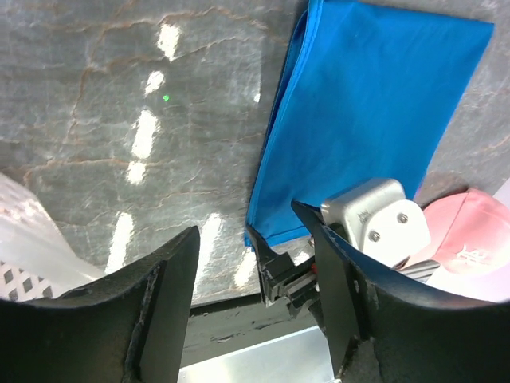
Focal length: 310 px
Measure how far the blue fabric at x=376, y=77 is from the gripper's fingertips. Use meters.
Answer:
0.216 meters away.
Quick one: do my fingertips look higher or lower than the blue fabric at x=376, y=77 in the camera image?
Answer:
The fingertips are lower in the camera image.
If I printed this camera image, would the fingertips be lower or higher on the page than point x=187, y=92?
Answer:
The fingertips are lower in the camera image.
